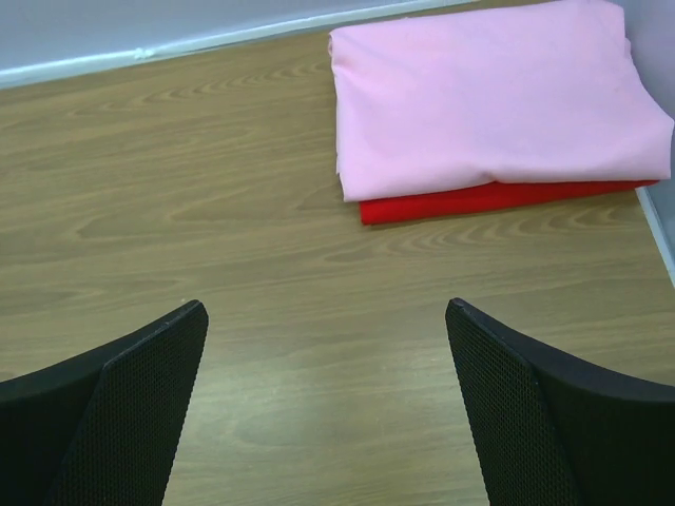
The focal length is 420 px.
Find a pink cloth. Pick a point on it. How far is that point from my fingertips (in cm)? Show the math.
Where the fingertips would meet: at (323, 310), depth ≈ 14.9 cm
Pink cloth: at (528, 94), depth ≈ 35.7 cm
Forward = object depth − fingertip depth = 35.7 − 14.9 = 20.8 cm
Right of the fingertips ≈ 17.0 cm
Down from the fingertips ≈ -15.9 cm
Total distance = √(forward² + right² + down²) = √(20.8² + 17.0² + (-15.9)²) = 31.2 cm
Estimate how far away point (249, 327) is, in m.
0.37
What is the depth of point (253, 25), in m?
0.52
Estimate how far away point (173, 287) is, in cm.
39.8
